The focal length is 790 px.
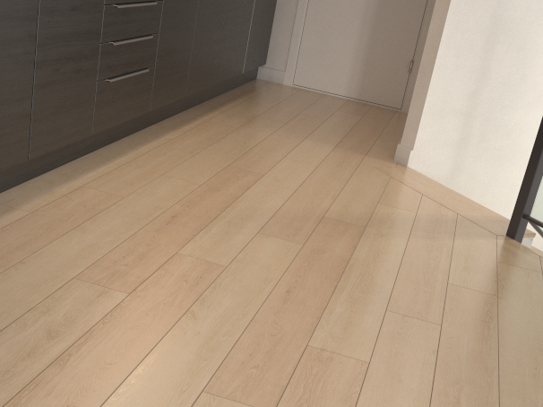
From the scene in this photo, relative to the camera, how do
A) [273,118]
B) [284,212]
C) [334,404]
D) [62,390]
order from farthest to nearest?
[273,118], [284,212], [334,404], [62,390]

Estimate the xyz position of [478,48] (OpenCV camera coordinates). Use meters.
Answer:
(1.10, -0.82, 4.26)

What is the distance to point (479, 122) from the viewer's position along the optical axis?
176 inches

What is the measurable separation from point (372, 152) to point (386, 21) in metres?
1.60

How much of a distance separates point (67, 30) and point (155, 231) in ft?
2.74

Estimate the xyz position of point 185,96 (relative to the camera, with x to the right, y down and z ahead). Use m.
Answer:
(-0.47, -0.59, 4.44)

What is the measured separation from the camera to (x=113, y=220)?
9.28ft

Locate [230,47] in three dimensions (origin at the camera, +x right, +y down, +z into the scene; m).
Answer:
(-0.25, -0.97, 5.03)

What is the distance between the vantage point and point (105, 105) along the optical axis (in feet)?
11.3

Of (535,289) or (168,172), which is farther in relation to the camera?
(168,172)

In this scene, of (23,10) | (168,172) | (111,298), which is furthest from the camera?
(168,172)

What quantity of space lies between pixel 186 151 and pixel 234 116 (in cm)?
94

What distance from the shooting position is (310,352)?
2170mm

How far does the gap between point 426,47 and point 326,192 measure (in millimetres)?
1115

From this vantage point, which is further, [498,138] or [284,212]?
[498,138]

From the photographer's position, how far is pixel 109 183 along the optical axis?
10.5ft

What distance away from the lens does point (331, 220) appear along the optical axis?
326 cm

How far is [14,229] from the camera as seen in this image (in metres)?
2.61

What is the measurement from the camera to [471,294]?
2777 mm

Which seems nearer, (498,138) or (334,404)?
(334,404)

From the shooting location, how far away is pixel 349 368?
83.5 inches

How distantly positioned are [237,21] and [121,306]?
3.14m

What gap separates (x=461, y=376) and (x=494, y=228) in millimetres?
1488
